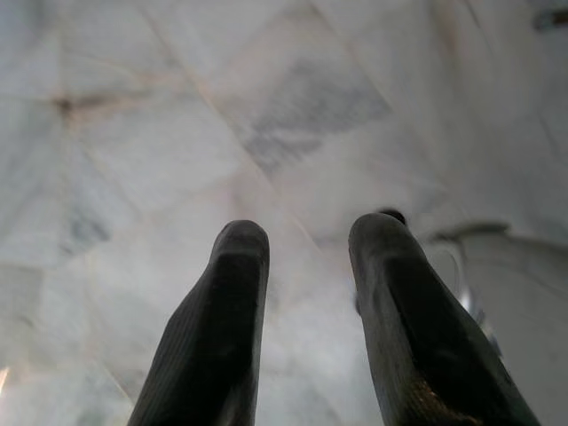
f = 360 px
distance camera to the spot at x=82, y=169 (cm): 68.0
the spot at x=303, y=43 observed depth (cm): 63.1
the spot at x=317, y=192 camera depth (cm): 63.4
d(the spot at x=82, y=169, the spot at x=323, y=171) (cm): 45.2
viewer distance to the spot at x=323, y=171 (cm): 63.2
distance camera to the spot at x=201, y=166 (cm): 65.0
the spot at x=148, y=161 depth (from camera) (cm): 65.9
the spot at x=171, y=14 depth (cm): 65.6
